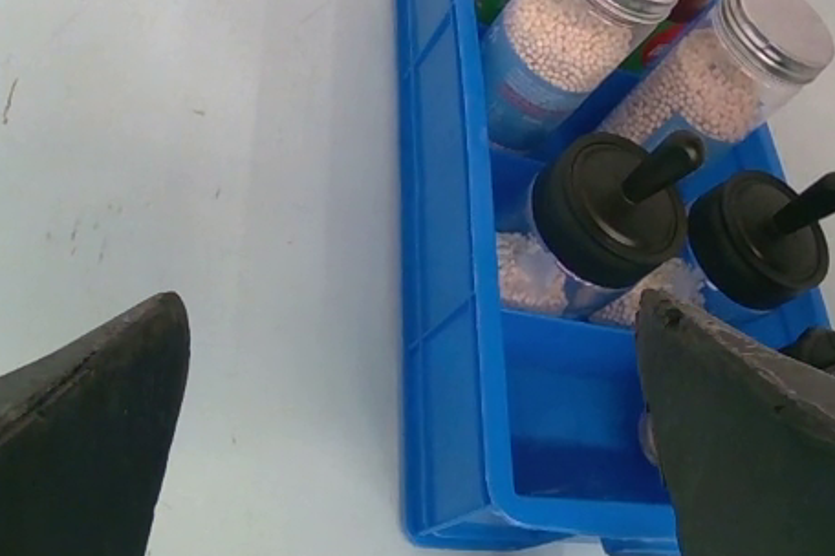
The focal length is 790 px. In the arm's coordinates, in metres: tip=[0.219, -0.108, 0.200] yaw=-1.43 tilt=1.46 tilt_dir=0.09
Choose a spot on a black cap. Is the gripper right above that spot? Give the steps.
Black cap: pixel (607, 205)
Where the gripper would land: (195, 516)
Gap right in the picture ≈ 0.122 m
Gap up in the picture ≈ 0.106 m
Picture right, in the arm's axes = (cos(yaw), sin(yaw)) = (cos(-1.43), sin(-1.43)) = (0.140, -0.990)
Picture up, in the arm's axes = (-sin(yaw), cos(yaw)) = (0.990, 0.140)
Move = gap right × picture right + gap up × picture up = 0.122 × (0.140, -0.990) + 0.106 × (0.990, 0.140) = (0.122, -0.106) m
Target = tip + move = (0.219, -0.108) + (0.122, -0.106) = (0.341, -0.214) m
Length of the move = √(0.122² + (-0.106)²) = 0.162 m
Lined up (within 0.02 m)? 0.162 ≥ 0.02, so no
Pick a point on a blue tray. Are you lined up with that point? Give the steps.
Blue tray: pixel (531, 472)
Where the gripper would land: (195, 516)
Gap right in the picture ≈ 0.149 m
Gap up in the picture ≈ 0.030 m
Picture right, in the arm's axes = (cos(yaw), sin(yaw)) = (cos(-1.43), sin(-1.43)) = (0.140, -0.990)
Picture up, in the arm's axes = (-sin(yaw), cos(yaw)) = (0.990, 0.140)
Move = gap right × picture right + gap up × picture up = 0.149 × (0.140, -0.990) + 0.030 × (0.990, 0.140) = (0.051, -0.143) m
Target = tip + move = (0.219, -0.108) + (0.051, -0.143) = (0.270, -0.251) m
Length of the move = √(0.051² + (-0.143)²) = 0.152 m
Lined up (within 0.02 m)? 0.152 ≥ 0.02, so no
